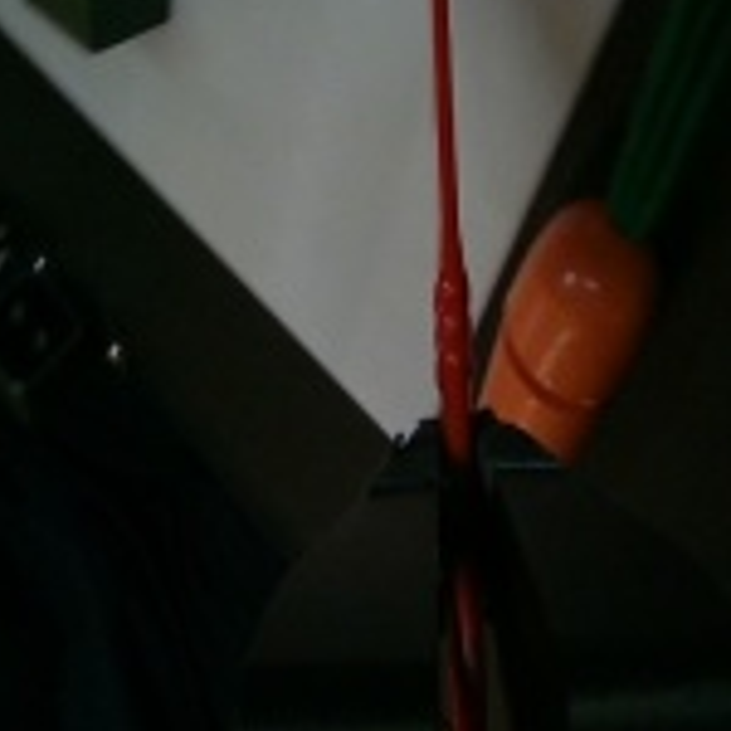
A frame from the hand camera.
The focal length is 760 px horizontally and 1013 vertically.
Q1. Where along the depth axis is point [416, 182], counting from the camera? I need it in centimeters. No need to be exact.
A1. 25

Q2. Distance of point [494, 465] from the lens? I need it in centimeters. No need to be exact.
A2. 11

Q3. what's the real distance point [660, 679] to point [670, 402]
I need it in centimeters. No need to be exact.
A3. 17

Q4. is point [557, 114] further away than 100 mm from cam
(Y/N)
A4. Y

